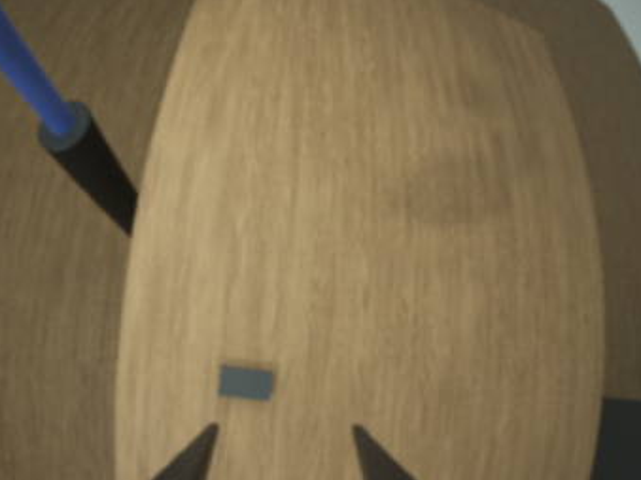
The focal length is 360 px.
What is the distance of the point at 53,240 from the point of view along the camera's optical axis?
3.564 ft

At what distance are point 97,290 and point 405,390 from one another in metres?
1.099

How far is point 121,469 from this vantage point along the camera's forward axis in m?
0.342

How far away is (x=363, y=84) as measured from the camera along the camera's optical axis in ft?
1.875

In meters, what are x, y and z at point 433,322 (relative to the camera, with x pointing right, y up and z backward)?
(0.164, -0.115, -0.492)

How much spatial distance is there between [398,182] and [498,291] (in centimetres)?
23.8

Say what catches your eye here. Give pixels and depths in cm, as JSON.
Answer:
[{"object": "block", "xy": [244, 382], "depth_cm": 39.5}]

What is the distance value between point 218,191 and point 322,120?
0.194 metres

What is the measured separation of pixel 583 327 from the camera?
571 millimetres

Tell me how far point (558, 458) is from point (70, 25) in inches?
96.35

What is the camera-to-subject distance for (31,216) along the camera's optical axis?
1.082m

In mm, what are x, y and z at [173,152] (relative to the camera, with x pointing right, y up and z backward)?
(-202, 125, -464)

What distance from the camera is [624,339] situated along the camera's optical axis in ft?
5.481

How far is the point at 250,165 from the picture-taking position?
19.12 inches

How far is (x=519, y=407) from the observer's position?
49.5cm
